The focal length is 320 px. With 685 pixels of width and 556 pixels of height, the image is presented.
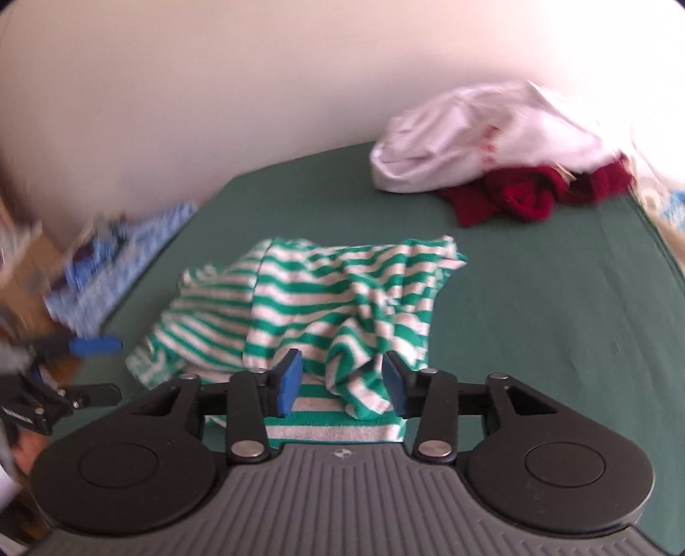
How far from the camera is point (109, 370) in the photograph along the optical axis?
0.321 metres

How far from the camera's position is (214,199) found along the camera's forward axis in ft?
2.076

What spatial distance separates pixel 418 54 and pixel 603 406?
57.4 cm

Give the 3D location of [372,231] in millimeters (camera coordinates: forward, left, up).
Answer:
(355, -30, 57)

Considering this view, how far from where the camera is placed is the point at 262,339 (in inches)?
8.00

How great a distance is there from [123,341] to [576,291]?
1.720 feet

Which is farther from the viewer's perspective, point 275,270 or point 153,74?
point 153,74

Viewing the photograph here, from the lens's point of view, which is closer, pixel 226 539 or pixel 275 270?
pixel 226 539

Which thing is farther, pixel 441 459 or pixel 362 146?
pixel 362 146

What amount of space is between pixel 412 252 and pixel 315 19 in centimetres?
51.2

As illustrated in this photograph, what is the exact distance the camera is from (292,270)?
0.231m

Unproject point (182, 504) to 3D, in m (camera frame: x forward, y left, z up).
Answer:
(0.035, 0.025, -0.034)

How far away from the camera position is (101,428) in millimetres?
48

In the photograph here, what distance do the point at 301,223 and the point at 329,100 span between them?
312mm

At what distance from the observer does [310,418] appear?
17.7 centimetres

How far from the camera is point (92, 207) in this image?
0.984 m

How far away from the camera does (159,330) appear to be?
241 mm

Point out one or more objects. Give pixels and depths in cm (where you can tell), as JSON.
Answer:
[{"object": "white garment", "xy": [471, 141], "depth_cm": 32.4}, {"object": "green bed sheet", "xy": [557, 321], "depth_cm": 19.8}, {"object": "cardboard box", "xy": [22, 265]}, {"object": "green-and-white striped garment", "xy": [326, 308], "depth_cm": 20.7}]
